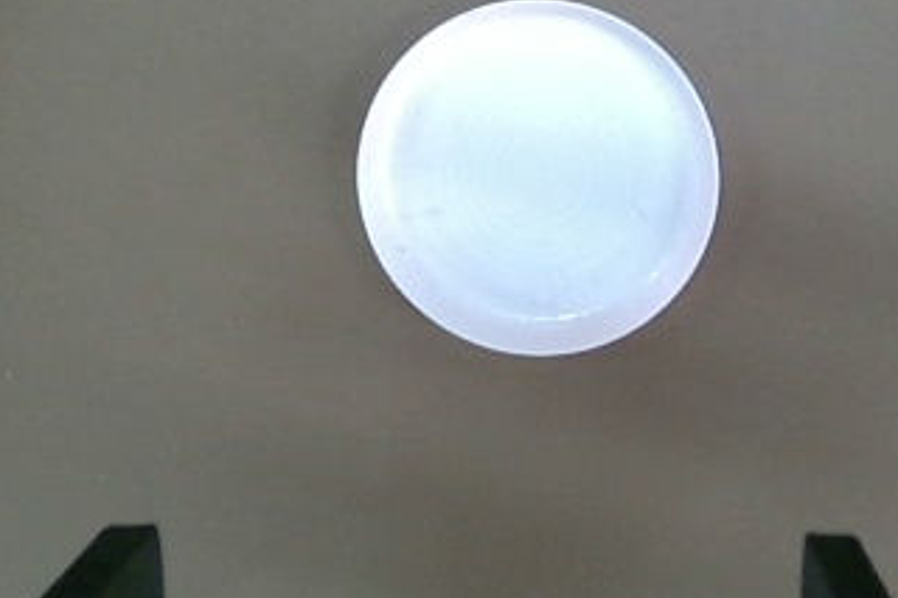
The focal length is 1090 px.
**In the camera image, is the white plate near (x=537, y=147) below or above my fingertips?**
above

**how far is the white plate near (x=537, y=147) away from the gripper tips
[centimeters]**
around 40 cm

